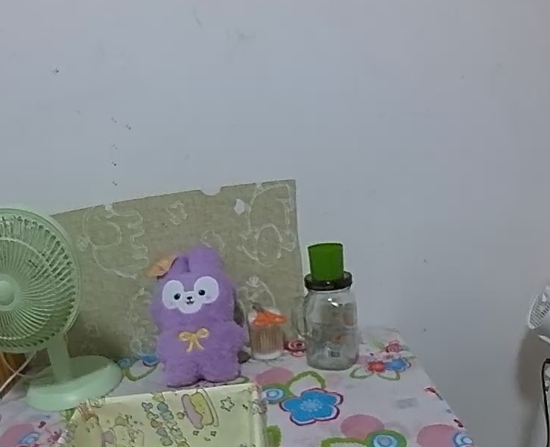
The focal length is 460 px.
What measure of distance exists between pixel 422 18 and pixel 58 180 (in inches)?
27.40

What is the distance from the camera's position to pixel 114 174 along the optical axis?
2.476 feet

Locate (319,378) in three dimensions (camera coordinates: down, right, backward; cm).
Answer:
(22.4, 6.6, -63.9)

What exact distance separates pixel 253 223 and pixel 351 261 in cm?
18.1

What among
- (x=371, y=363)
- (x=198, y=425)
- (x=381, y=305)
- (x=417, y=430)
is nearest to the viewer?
(x=198, y=425)

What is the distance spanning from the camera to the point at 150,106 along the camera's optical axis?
0.742 metres

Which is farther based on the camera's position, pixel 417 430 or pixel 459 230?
pixel 459 230

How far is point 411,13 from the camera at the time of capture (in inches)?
29.02

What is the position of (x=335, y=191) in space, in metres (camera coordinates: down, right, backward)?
(-0.055, 0.102, -0.777)

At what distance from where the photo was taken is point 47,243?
22.00 inches

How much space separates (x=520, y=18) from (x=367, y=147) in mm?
427

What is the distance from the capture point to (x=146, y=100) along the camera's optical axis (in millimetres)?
741

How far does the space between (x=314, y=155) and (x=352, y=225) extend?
13.6 centimetres

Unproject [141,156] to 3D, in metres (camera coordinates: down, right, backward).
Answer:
(-0.120, -0.223, -0.754)

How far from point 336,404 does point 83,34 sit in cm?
72.9

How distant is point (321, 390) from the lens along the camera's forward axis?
0.604m

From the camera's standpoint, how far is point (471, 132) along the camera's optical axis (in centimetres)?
77.1

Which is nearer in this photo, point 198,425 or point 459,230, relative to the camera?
point 198,425

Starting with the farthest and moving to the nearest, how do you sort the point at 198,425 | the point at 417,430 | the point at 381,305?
the point at 381,305 → the point at 417,430 → the point at 198,425

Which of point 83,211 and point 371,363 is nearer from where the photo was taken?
point 371,363

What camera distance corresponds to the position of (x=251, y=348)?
73.2cm

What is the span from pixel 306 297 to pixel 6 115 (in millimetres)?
625

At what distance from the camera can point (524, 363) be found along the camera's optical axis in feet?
2.742
